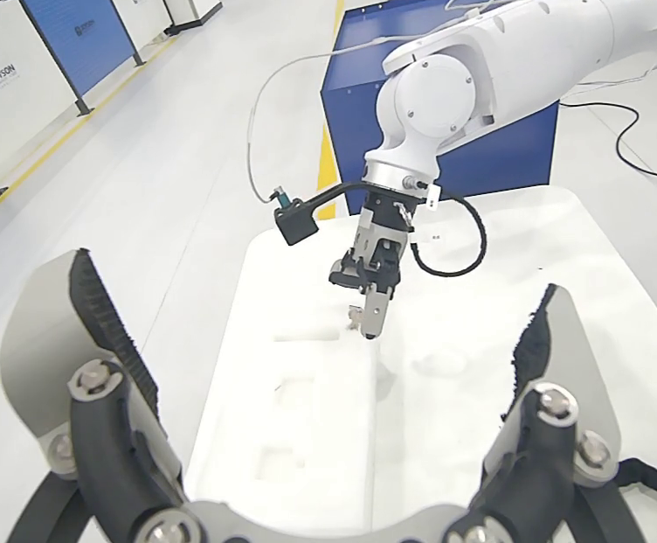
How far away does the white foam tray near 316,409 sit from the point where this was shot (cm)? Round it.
Approximately 49 cm
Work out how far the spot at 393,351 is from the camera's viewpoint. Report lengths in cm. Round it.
Approximately 57 cm
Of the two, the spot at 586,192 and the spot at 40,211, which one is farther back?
The spot at 40,211
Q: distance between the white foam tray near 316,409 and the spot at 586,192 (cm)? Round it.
Approximately 163 cm
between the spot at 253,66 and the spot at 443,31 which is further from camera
The spot at 253,66
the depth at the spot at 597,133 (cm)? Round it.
Approximately 191 cm
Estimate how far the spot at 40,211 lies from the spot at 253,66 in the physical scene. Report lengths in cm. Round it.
Approximately 228 cm
